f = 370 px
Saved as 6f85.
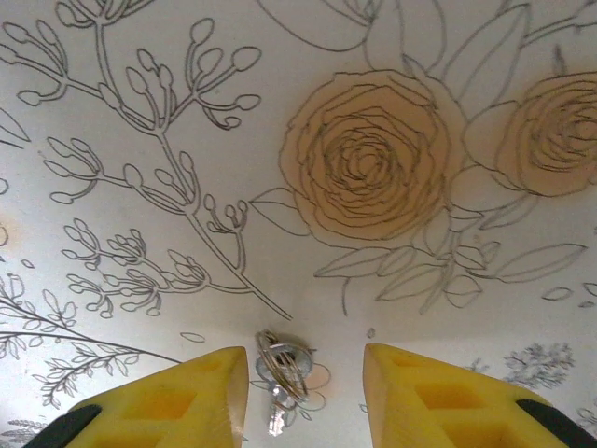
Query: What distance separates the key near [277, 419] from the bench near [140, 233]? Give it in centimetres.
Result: 7.2 cm
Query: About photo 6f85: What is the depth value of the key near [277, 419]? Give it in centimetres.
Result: 11.5 cm
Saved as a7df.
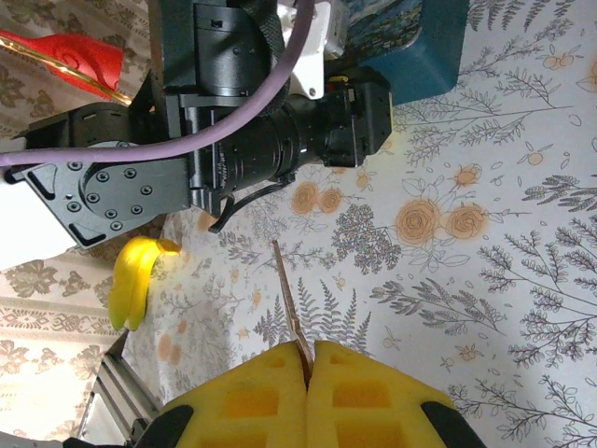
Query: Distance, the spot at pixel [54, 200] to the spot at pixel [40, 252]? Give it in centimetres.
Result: 3.5 cm
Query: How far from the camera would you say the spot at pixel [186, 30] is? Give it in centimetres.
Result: 18.6 cm
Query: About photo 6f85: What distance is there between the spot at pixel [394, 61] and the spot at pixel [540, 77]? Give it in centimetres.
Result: 2.9 cm
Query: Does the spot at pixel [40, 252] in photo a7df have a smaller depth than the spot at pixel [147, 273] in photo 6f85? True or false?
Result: False
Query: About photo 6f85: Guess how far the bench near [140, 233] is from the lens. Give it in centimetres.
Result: 9.1 cm
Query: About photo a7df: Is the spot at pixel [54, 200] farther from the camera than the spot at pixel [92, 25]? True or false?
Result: False
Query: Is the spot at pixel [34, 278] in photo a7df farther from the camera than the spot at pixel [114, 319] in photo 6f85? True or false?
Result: True
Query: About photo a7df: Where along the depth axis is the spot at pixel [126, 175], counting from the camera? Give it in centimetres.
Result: 19.2 cm
